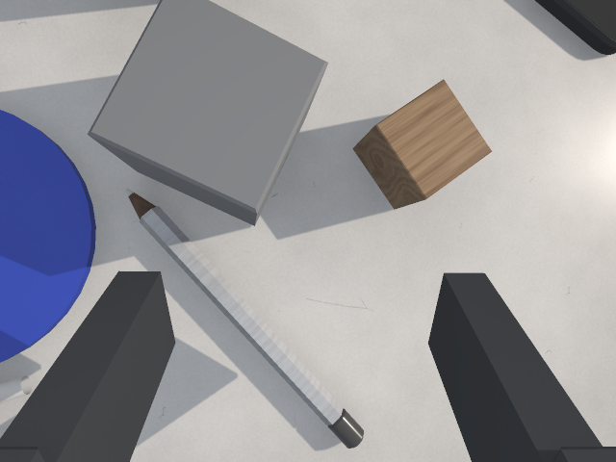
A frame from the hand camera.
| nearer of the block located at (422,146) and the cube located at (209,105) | cube |
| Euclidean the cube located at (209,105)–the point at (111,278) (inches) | 2.9 |
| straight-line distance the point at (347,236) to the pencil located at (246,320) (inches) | 1.9 |
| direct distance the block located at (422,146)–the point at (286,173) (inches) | 1.9 |
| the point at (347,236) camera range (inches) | 5.7 |
